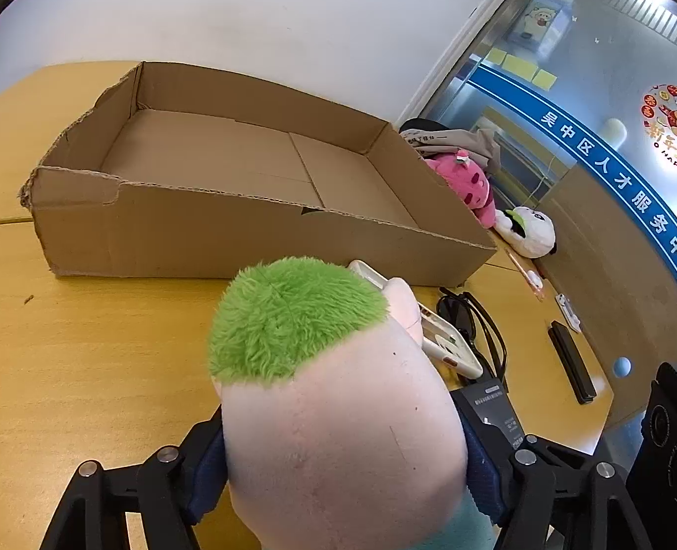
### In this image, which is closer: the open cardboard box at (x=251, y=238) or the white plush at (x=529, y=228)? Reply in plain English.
The open cardboard box is closer to the camera.

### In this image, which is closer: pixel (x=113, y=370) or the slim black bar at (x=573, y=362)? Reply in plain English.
Pixel (x=113, y=370) is closer to the camera.

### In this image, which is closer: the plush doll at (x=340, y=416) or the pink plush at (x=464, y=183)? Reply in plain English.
The plush doll is closer to the camera.

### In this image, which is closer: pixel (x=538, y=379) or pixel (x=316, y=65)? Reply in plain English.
Pixel (x=538, y=379) is closer to the camera.

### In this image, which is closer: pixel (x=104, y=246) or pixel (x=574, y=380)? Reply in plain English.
Pixel (x=104, y=246) is closer to the camera.

